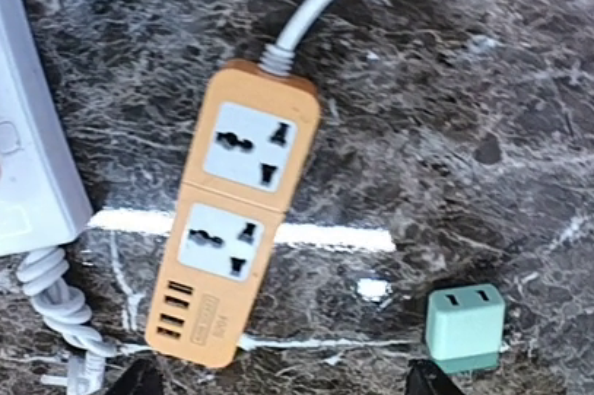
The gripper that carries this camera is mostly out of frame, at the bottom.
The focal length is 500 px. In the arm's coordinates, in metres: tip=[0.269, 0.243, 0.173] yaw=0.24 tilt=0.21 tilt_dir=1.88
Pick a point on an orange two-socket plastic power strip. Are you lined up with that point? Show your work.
Orange two-socket plastic power strip: at (260, 117)
Spot straight below the gripper: (290, 180)
Gap right in the picture ≈ -0.013 m
Gap up in the picture ≈ 0.028 m
Picture right, in the arm's axes = (cos(yaw), sin(yaw)) = (cos(0.24), sin(0.24)) = (0.971, 0.238)
Picture up, in the arm's axes = (-sin(yaw), cos(yaw)) = (-0.238, 0.971)
Move = gap right × picture right + gap up × picture up = -0.013 × (0.971, 0.238) + 0.028 × (-0.238, 0.971) = (-0.019, 0.024) m
Goal = tip + move = (0.269, 0.243) + (-0.019, 0.024) = (0.250, 0.267) m
Length of the move = √((-0.019)² + 0.024²) = 0.031 m
Lined up (within 0.02 m)? 0.031 ≥ 0.02, so no
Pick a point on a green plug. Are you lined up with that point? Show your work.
Green plug: at (464, 314)
Spot straight below the gripper: (290, 180)
Gap right in the picture ≈ 0.092 m
Gap up in the picture ≈ -0.080 m
Picture right, in the arm's axes = (cos(yaw), sin(yaw)) = (cos(0.24), sin(0.24)) = (0.971, 0.238)
Picture up, in the arm's axes = (-sin(yaw), cos(yaw)) = (-0.238, 0.971)
Move = gap right × picture right + gap up × picture up = 0.092 × (0.971, 0.238) + (-0.080) × (-0.238, 0.971) = (0.108, -0.056) m
Goal = tip + move = (0.269, 0.243) + (0.108, -0.056) = (0.377, 0.187) m
Length of the move = √(0.108² + (-0.056)²) = 0.122 m
Lined up (within 0.02 m)? 0.122 ≥ 0.02, so no
